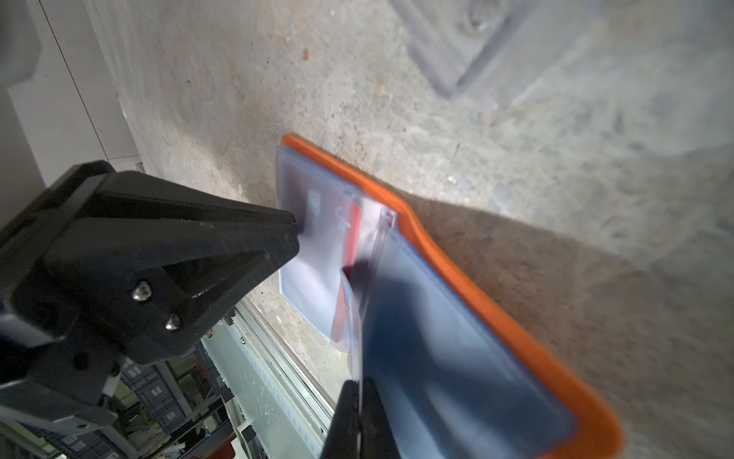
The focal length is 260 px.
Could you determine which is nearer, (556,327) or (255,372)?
(556,327)

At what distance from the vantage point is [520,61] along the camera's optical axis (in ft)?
0.188

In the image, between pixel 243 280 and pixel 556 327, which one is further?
pixel 243 280

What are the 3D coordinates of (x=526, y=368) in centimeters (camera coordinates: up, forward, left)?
(-3.3, 7.5, -5.1)

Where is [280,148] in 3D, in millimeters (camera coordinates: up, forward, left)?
(47, 132, 38)

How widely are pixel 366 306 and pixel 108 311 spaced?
0.101 meters

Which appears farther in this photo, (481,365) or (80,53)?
(80,53)

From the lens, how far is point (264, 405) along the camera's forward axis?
0.404m

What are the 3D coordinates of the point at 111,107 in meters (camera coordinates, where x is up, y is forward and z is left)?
(0.232, 0.454, 0.427)

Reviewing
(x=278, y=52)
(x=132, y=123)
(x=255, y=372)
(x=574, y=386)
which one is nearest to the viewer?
(x=574, y=386)

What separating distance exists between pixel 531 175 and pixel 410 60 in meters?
0.045

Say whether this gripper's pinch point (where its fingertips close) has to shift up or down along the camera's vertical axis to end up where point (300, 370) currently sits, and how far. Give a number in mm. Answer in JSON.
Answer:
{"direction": "down", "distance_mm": 54}

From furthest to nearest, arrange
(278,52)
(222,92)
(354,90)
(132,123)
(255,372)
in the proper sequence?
(132,123) → (255,372) → (222,92) → (278,52) → (354,90)

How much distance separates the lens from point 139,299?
100 mm

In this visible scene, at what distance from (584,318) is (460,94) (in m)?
0.063

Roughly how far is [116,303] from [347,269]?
0.090 meters

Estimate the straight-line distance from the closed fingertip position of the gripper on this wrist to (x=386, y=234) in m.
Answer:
0.057

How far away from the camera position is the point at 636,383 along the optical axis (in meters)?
0.063

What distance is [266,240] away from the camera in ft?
0.373

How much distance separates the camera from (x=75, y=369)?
0.093 metres

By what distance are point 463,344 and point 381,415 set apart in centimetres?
3.5

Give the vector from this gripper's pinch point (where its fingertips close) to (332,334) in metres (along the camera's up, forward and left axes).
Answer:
(0.001, 0.060, 0.012)

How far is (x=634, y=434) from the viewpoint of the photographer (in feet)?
0.219

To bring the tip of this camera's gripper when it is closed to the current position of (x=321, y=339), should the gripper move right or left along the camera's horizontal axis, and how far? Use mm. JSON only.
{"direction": "left", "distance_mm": 22}

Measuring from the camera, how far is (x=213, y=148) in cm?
20.4

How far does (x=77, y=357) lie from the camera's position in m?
0.096
